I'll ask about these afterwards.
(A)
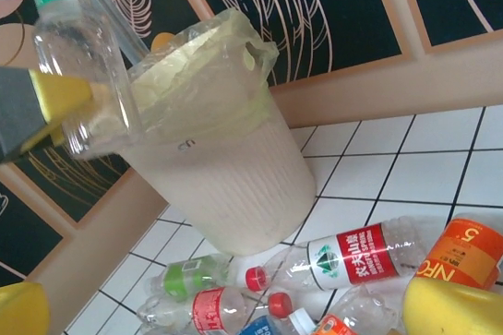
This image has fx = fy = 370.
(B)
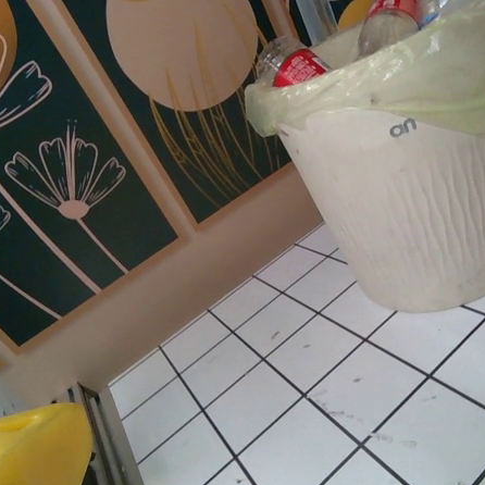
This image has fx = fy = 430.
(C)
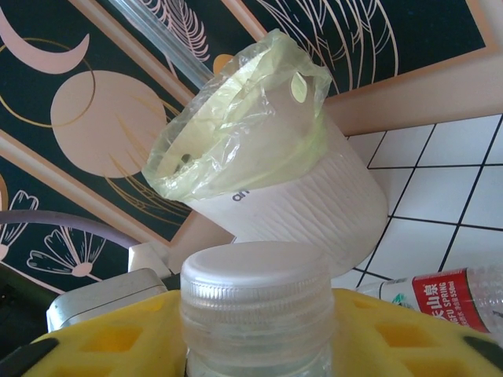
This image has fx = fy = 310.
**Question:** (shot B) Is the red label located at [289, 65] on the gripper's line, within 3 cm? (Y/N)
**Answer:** N.

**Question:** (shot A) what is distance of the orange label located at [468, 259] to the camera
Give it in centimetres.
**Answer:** 33.5

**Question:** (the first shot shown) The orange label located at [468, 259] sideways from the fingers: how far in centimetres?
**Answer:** 23.1 right

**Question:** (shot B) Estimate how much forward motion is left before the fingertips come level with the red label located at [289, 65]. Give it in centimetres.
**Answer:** 42.3

